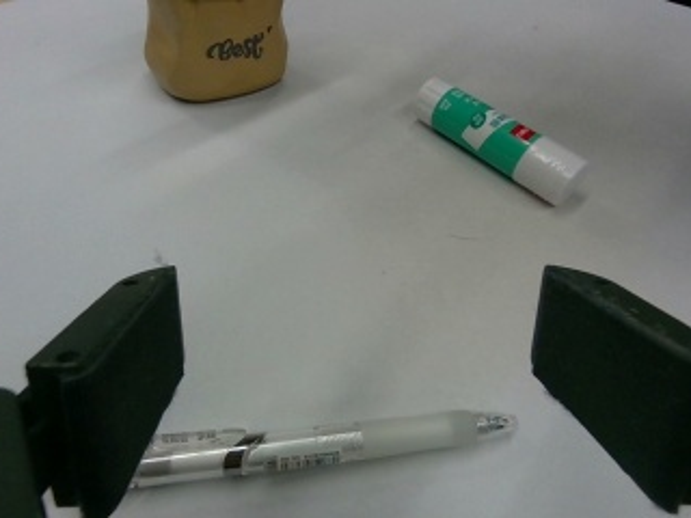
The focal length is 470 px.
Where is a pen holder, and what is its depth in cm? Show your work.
Pixel: (214, 48)
Opposite edges: (145, 50), (286, 50)
Span in the image = 286 - 145 = 141 px
Physical span ≈ 8.0 cm
Depth = focal length · physical span / span in the image = 470 · 8.0 / 141 = 26.7 cm
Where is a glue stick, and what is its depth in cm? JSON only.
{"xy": [532, 160], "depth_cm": 23.0}
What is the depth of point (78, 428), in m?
0.064
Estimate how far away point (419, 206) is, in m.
0.232
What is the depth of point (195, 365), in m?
0.169
